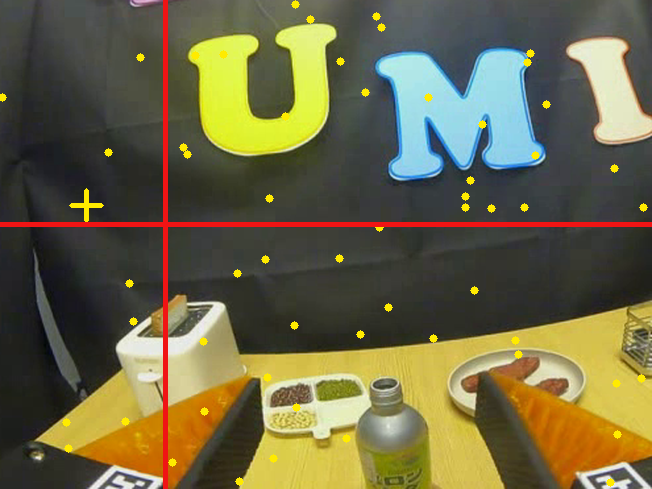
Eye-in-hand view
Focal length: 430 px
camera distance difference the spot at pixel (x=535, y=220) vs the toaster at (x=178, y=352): 33.6 cm.
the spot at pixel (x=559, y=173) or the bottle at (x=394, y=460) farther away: The spot at pixel (x=559, y=173).
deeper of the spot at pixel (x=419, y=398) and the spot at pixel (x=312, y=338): The spot at pixel (x=312, y=338).
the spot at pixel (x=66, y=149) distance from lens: 83.8 cm.
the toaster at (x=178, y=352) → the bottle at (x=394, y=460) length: 31.8 cm.
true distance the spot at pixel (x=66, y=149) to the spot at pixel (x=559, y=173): 110.9 cm.
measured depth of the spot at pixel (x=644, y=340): 53.4 cm.
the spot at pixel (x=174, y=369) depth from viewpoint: 50.5 cm.
